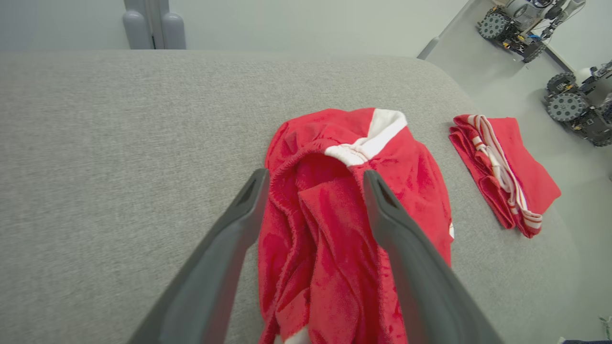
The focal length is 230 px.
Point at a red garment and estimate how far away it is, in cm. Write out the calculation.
Position in the image: (519, 189)
Edges: (473, 115), (540, 224)
Apparent span = √((540 − 473)² + (224 − 115)²) = 128 px
True span ≈ 15.9 cm
Distance = focal length × true span / apparent span = 230 × 15.9 / 128 = 28.6 cm
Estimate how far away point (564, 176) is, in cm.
137.3
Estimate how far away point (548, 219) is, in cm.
34.7
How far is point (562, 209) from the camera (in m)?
1.169
